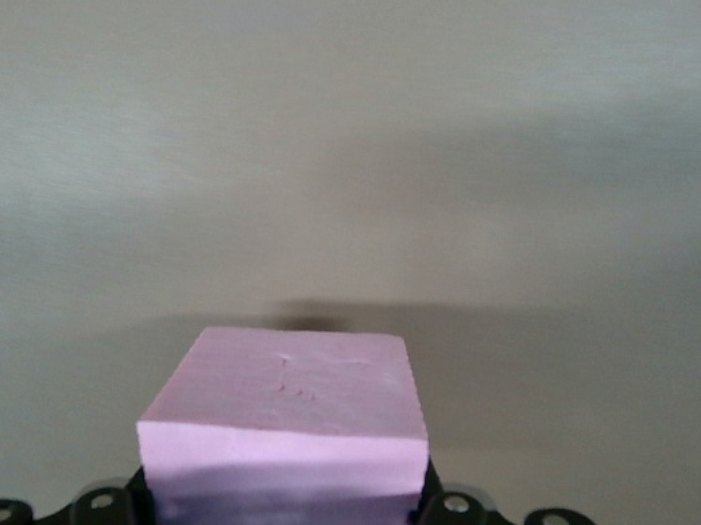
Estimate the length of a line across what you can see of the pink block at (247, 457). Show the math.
Physical size ≈ 6.5 cm
Opposite edges: (142, 457), (426, 457)
Size in the image = 426 - 142 = 284 px
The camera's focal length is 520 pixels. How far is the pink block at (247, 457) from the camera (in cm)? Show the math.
Depth = focal length * physical size / size in the image = 520 * 6.5 / 284 = 11.9 cm
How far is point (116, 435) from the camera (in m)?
0.22
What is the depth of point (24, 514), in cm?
10.8
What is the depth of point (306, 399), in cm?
13.0
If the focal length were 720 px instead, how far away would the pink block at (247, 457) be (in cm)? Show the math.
Depth = focal length * physical size / size in the image = 720 * 6.5 / 284 = 16.5 cm
